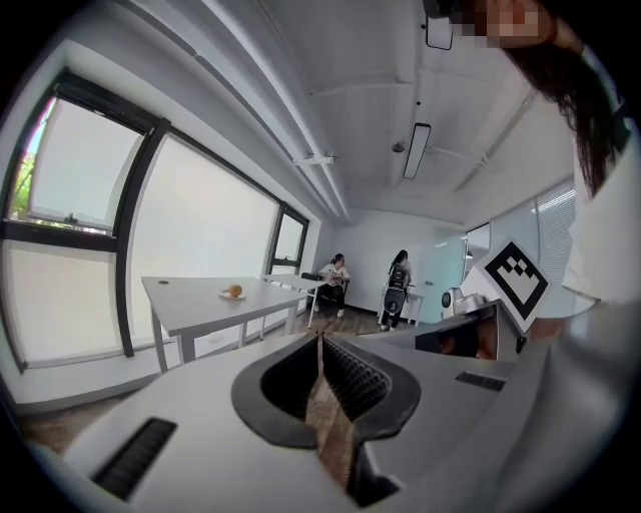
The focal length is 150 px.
Query: Work out whether the spot at [368, 225] or the small plate at pixel [227, 295] is the more distant one.
Result: The spot at [368, 225].
Query: Is the spot at [220, 341] farther from the camera than the spot at [369, 302], or is it the other way around?
Result: The spot at [369, 302].
Query: Judging from the image, how far is the spot at [220, 341] from the small plate at pixel [227, 295]?
Result: 2.3 feet.
Query: depth of the spot at [237, 241]
Result: 4.4 feet.
